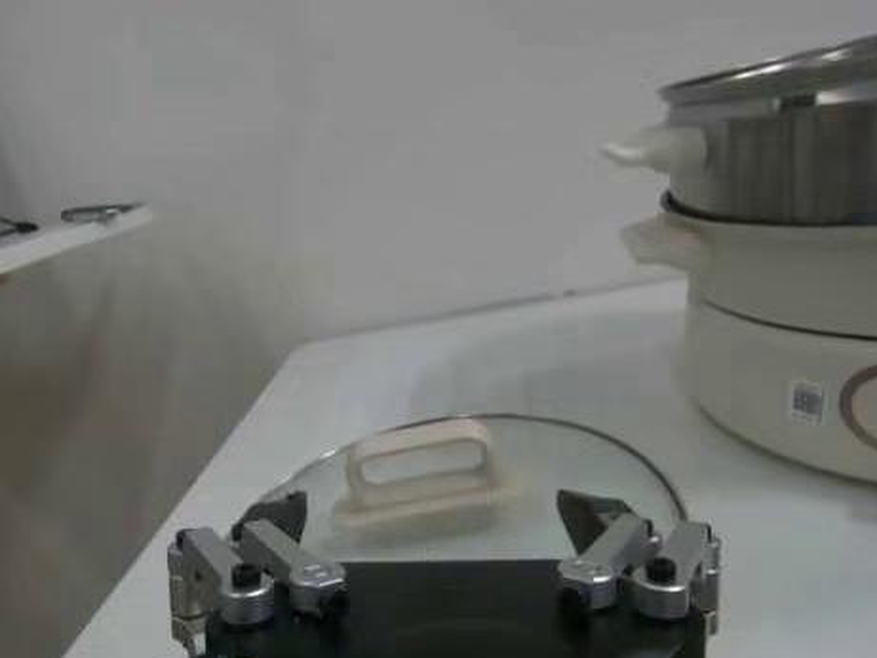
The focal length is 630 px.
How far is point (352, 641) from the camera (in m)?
0.146
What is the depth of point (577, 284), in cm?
74.4
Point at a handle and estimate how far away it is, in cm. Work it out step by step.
Location: (457, 430)
Endpoints: (414, 428), (426, 499)
Size in pixels = sqrt((426 - 414)^2 + (499 - 428)^2) = 72 px
Physical size: about 4.3 cm
Distance from the camera = focal length * physical size / size in pixels = 630 * 4.3 / 72 = 37.6 cm
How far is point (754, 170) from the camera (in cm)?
32.1
